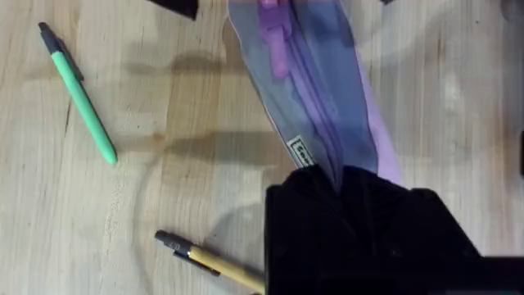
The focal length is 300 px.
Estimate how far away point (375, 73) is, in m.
0.272
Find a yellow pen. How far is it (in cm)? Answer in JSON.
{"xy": [214, 262], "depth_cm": 25.1}
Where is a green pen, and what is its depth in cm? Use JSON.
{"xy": [79, 94], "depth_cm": 26.6}
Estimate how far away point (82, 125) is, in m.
0.270
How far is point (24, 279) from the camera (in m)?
0.259
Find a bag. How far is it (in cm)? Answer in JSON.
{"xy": [315, 90], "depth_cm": 18.5}
